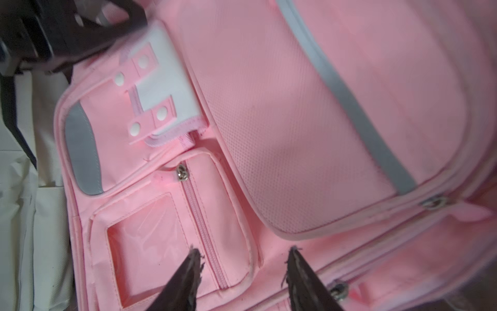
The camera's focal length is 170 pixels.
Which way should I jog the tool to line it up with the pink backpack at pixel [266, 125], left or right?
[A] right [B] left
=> [A] right
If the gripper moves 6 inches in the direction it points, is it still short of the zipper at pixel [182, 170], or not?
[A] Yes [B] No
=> [B] No
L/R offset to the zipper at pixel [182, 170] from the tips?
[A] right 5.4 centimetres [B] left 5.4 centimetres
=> [B] left 5.4 centimetres
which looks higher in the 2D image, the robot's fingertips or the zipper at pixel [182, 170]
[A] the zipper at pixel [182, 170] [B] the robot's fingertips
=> [A] the zipper at pixel [182, 170]
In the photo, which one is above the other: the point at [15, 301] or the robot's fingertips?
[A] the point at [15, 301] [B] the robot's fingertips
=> [B] the robot's fingertips
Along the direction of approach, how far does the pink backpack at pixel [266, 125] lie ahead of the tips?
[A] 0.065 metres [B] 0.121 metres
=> [A] 0.065 metres
